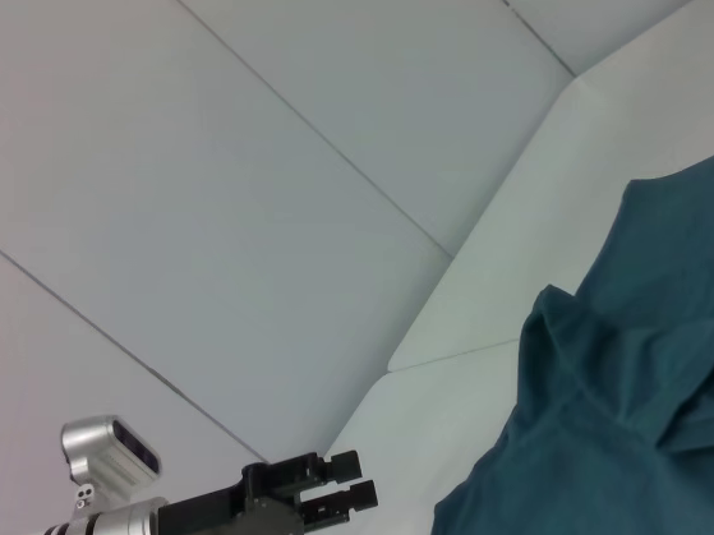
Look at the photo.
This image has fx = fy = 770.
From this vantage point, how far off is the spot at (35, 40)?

~35.1 inches

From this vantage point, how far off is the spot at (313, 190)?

~40.0 inches

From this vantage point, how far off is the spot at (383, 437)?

~32.0 inches

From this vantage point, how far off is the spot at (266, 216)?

~38.6 inches

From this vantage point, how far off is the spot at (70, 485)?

~32.6 inches

